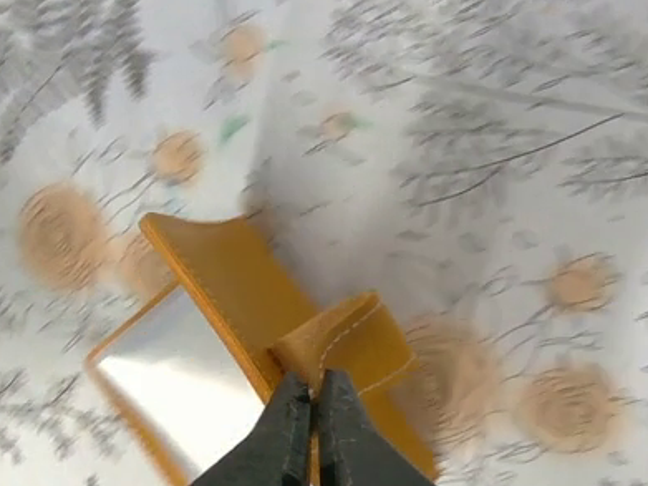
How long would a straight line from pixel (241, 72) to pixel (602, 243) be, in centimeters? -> about 12.7 centimeters
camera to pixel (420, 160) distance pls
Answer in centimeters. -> about 22.6 centimeters
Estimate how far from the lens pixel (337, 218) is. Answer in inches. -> about 9.3 inches
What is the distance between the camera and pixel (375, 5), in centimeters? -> about 22.9 centimeters
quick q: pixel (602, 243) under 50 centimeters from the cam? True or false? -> true
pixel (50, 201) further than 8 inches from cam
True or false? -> true
